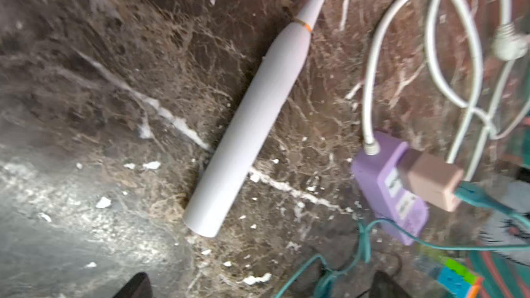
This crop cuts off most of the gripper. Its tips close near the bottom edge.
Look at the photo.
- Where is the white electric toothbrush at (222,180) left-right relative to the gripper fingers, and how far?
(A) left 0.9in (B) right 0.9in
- (A)
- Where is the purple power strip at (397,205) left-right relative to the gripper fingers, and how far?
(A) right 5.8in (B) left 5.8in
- (A)
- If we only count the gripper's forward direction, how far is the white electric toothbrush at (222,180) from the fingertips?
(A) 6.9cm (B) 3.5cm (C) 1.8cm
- (A)
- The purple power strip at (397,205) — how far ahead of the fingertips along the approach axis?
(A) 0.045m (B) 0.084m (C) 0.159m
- (C)
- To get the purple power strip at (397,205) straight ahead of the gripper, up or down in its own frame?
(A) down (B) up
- (A)
